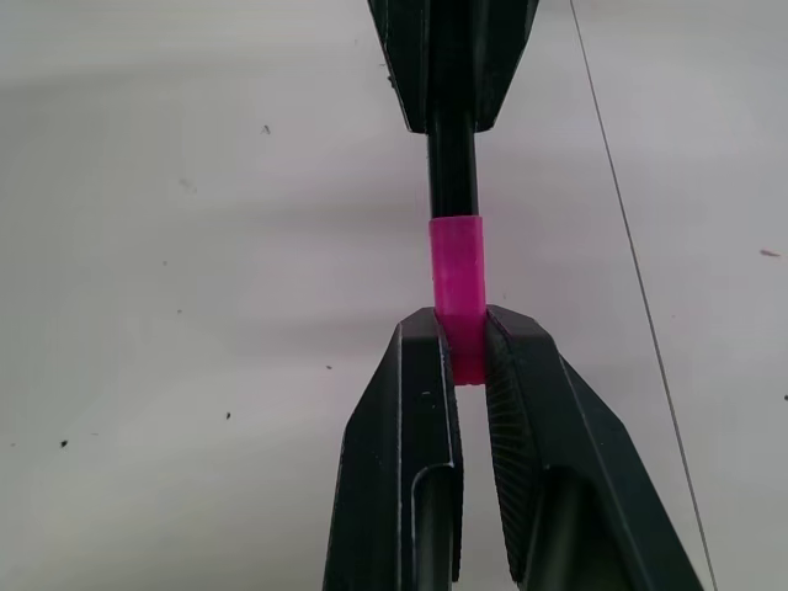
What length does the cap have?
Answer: Around 3.2 centimeters long.
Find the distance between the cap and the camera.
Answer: Around 9.3 centimeters.
